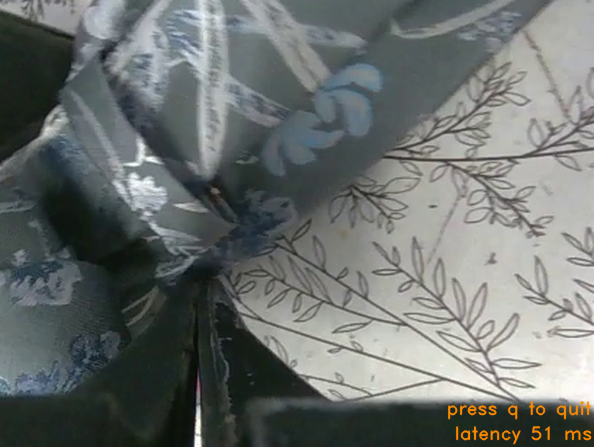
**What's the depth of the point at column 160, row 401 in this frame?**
7.5 centimeters

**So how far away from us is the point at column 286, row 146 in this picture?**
12.4 centimeters

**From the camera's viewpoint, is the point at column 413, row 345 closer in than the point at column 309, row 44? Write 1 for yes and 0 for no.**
0

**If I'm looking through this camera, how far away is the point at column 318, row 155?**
12.5 centimeters

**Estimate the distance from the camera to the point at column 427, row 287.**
13.7 centimeters

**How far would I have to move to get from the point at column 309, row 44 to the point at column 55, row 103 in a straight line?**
5.9 centimeters

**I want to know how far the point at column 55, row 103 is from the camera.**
13.3 centimeters

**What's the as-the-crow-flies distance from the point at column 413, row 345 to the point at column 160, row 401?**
7.8 centimeters

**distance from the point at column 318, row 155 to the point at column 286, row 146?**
0.6 centimeters

